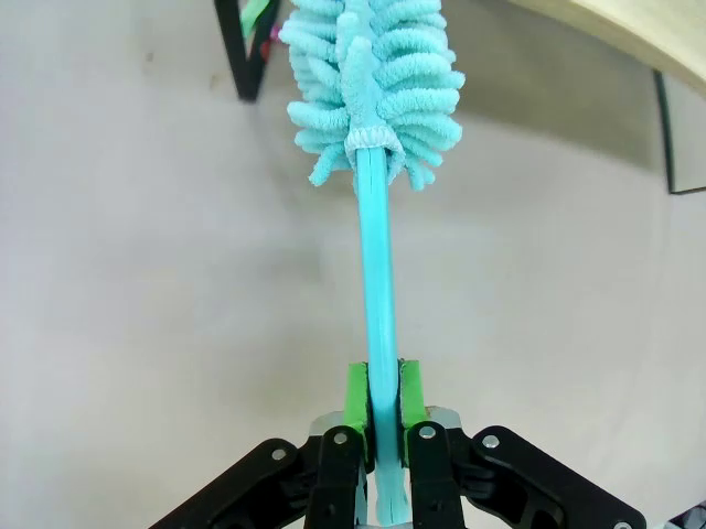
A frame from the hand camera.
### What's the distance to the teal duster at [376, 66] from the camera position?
approximately 122 mm

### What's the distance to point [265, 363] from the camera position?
approximately 254 mm

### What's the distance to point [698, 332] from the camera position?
approximately 326 mm

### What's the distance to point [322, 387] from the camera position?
approximately 260 mm

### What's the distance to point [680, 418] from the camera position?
approximately 324 mm

